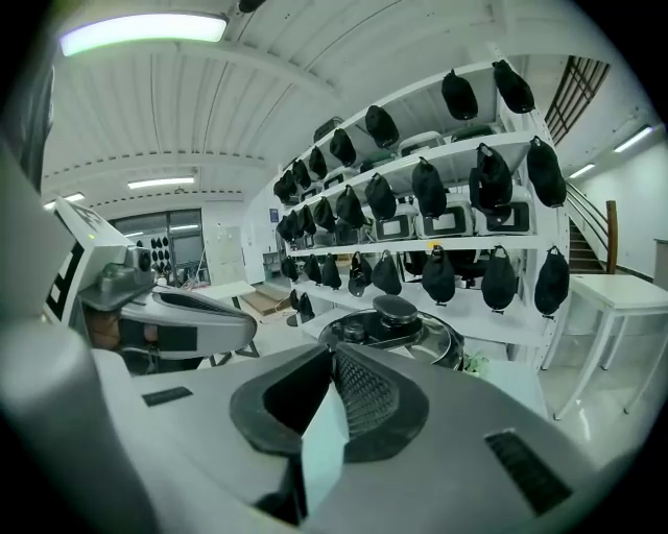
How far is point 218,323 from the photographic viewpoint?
0.310 feet

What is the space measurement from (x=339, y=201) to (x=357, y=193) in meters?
0.250

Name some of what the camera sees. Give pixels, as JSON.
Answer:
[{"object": "cooker", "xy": [395, 323]}]

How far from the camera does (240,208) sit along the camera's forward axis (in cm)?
402.8

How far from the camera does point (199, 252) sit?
3503 millimetres

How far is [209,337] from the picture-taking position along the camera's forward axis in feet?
0.287

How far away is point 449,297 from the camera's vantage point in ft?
2.088

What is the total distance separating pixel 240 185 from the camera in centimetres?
351.2

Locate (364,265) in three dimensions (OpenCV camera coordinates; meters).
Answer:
(0.198, -0.006, 0.951)

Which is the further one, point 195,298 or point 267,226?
point 267,226

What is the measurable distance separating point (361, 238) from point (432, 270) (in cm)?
60.7

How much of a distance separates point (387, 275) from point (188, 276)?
15.798 feet

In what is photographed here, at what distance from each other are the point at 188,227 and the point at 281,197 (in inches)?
149.16

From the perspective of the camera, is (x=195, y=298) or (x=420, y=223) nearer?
(x=195, y=298)

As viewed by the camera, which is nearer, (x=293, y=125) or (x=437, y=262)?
(x=437, y=262)

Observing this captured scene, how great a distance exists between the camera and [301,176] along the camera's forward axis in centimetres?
119.1

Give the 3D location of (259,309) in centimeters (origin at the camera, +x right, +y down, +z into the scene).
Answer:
(-132.3, 77.8, 265.3)

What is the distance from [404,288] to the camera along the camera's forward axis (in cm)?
118.9
